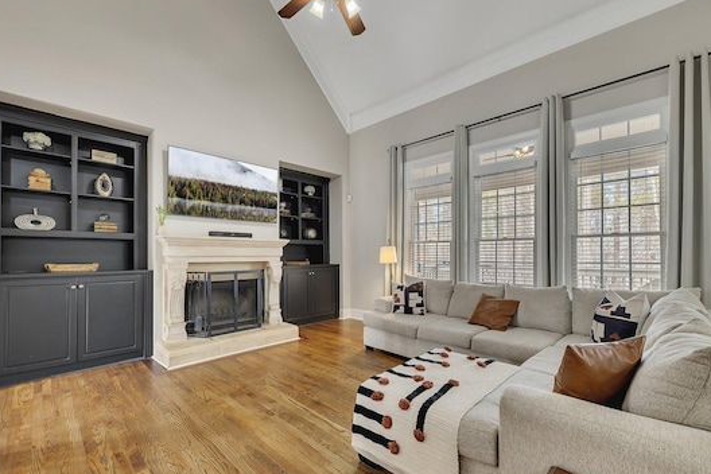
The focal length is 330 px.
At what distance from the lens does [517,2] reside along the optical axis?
392cm

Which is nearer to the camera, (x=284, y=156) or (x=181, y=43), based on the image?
(x=181, y=43)

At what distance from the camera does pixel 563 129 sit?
152 inches

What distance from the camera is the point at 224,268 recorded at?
4.65 metres

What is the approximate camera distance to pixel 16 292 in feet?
11.2

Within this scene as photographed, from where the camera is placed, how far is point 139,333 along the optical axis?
13.5 ft

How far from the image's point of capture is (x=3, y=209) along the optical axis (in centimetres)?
375

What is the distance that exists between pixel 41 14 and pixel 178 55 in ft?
4.10

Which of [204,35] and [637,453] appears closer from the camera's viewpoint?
[637,453]

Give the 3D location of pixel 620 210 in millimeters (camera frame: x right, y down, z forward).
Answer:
(2910, -281, 3519)

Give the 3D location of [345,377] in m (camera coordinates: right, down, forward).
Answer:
(-0.09, 1.42, 3.29)

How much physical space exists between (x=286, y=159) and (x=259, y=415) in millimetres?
3990

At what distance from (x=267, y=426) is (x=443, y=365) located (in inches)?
53.3

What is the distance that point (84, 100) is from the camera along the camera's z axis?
3837 millimetres

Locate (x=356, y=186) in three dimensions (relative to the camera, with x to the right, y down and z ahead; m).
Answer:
(0.04, -0.93, 6.40)

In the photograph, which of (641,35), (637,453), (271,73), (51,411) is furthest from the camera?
(271,73)

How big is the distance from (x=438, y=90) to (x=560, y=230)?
278 cm

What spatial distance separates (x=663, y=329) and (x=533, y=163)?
302cm

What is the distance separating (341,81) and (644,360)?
587 cm

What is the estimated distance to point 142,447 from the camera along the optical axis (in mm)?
2180

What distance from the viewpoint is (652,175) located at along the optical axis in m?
3.33

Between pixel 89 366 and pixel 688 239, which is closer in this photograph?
pixel 688 239

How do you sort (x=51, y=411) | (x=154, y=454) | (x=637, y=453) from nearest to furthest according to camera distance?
(x=637, y=453)
(x=154, y=454)
(x=51, y=411)
